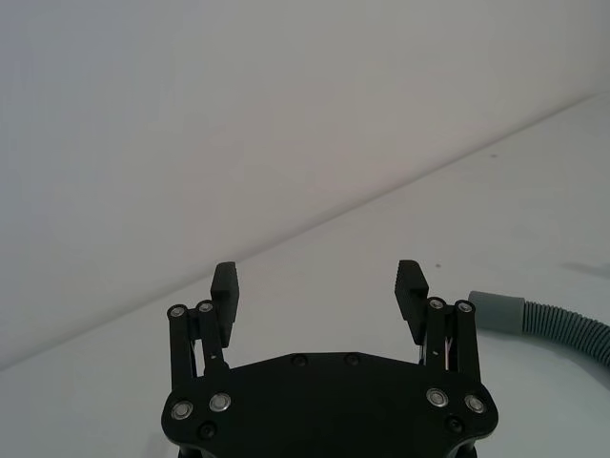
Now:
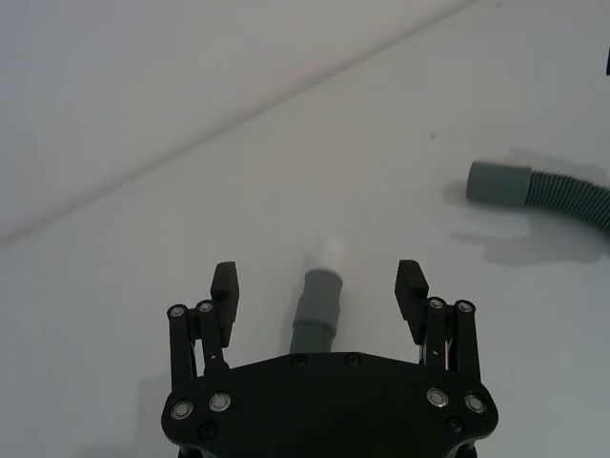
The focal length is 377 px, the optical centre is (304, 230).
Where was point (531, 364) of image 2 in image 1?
out of view
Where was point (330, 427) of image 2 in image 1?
on the gripper
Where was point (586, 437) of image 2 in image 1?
out of view
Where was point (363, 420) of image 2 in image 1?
on the gripper
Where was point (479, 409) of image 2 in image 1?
on the gripper
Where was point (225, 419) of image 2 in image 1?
on the gripper
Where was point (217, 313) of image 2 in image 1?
on the gripper
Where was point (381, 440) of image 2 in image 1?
on the gripper
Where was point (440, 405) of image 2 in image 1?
on the gripper
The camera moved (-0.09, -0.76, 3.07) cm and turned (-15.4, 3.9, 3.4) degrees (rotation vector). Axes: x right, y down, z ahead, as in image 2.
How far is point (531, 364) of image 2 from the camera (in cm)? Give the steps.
Match in image 1: out of view, so can't triangulate
Depth by eye ≈ 24.2 cm
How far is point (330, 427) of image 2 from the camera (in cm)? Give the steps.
Match in image 1: it moves with the camera, so can't triangulate
Depth by eye ≈ 9.3 cm
